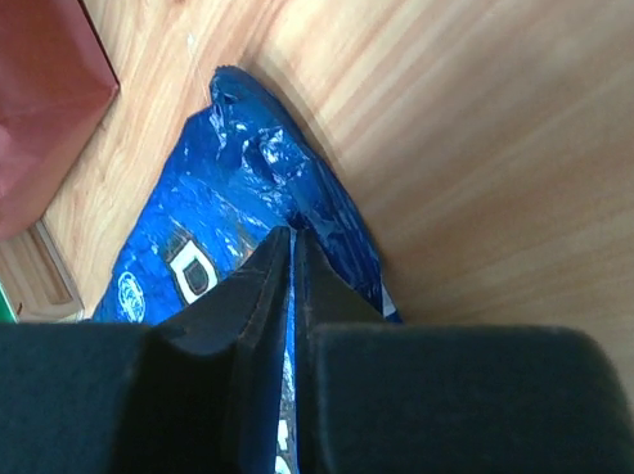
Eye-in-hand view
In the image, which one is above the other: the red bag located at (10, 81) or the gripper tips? The red bag located at (10, 81)
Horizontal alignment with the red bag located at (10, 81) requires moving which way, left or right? Left
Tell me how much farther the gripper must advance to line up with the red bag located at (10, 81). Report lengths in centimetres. 8.0 cm
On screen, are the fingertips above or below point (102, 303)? Above
